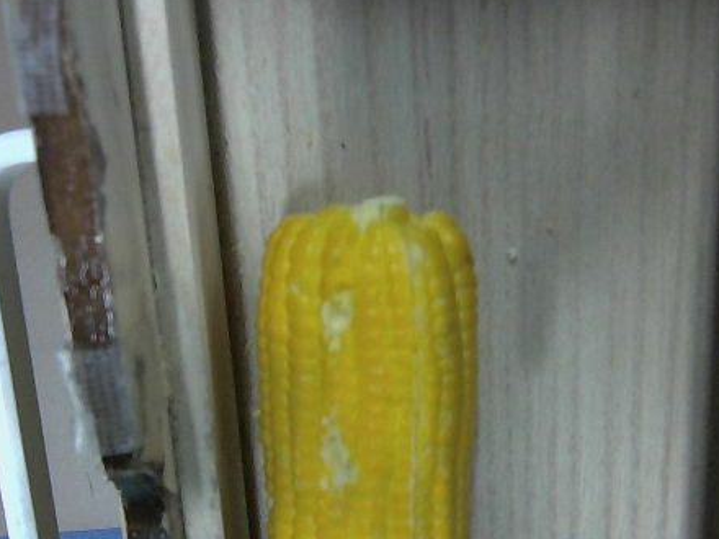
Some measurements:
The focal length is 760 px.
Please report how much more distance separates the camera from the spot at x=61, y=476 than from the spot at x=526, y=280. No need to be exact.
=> 114 millimeters farther.
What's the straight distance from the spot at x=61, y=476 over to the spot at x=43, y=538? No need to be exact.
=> 155 millimeters
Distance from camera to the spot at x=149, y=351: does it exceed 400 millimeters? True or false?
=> False.
